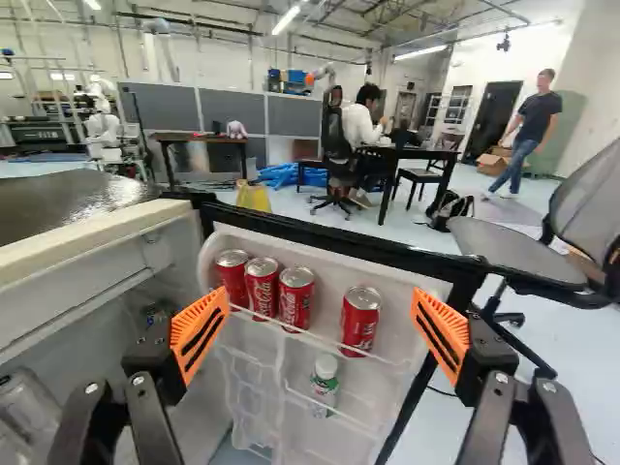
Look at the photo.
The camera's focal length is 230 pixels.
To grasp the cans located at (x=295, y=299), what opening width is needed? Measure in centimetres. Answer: Just about 5.2cm.
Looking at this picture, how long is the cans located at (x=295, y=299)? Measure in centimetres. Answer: Approximately 9.6cm.
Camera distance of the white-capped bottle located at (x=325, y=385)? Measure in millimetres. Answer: Close to 410mm.
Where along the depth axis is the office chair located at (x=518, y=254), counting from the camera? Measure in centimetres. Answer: Maybe 89.1cm.
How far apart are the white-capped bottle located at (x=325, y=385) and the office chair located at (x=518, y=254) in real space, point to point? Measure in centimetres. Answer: I'd say 92.7cm.
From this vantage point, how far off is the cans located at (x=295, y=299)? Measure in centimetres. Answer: It's 35.1cm away.
